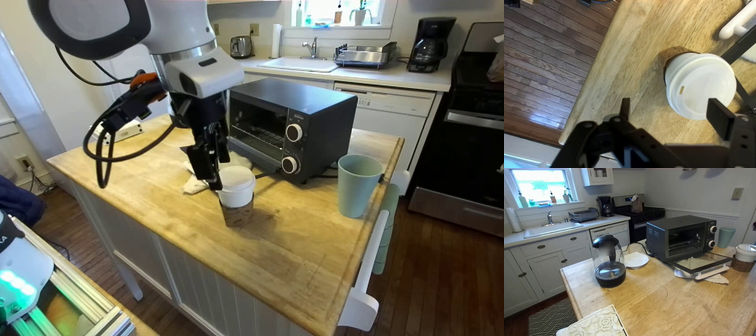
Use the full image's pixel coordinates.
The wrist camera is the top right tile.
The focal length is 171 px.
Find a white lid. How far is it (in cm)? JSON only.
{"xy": [704, 88], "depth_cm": 20.3}
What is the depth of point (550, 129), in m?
1.506
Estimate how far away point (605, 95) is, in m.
0.331
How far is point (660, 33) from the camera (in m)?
0.288
